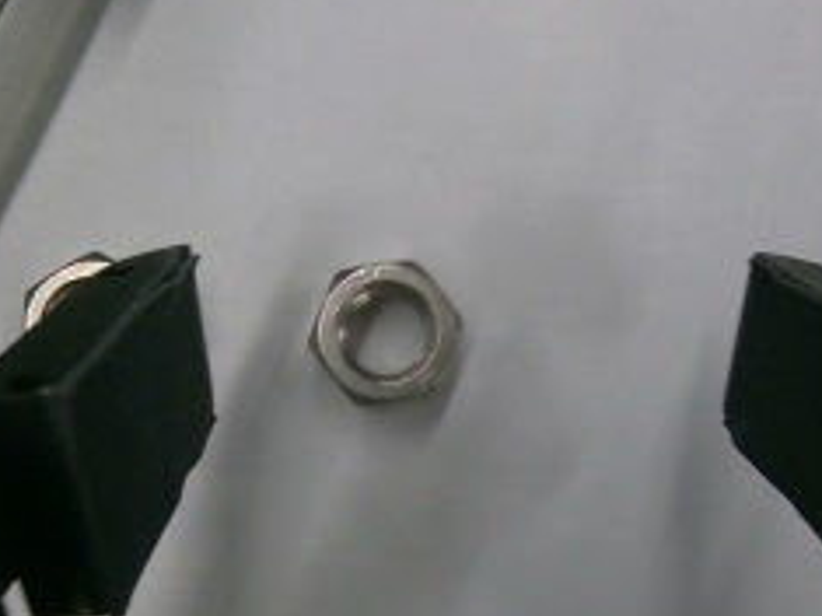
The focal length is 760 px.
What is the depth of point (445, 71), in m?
0.125
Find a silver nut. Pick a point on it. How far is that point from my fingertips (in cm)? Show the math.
Where the fingertips would meet: at (460, 338), depth ≈ 10.8 cm
Silver nut: at (369, 285), depth ≈ 11.3 cm
Forward = object depth − fingertip depth = 11.3 − 10.8 = 0.5 cm
Right of the fingertips ≈ -1.3 cm
Down from the fingertips ≈ -0.8 cm
Distance = √(forward² + right² + down²) = √(0.5² + (-1.3)² + (-0.8)²) = 1.6 cm
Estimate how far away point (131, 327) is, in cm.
8.3
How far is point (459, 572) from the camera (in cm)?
12.5
